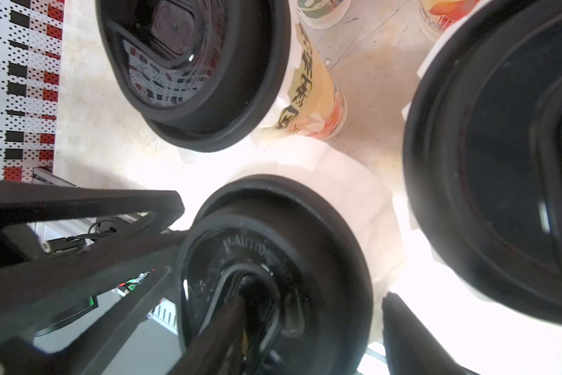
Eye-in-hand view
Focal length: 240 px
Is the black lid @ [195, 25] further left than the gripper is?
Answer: Yes.
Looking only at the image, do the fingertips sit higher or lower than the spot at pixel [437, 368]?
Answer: In the image, the fingertips appear higher than the spot at pixel [437, 368].
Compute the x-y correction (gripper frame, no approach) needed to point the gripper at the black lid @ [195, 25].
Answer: Move 0.04 metres to the left and 0.09 metres up.
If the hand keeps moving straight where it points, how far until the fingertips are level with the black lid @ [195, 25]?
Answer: That'd be 0.04 metres.
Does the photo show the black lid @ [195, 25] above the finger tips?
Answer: Yes.
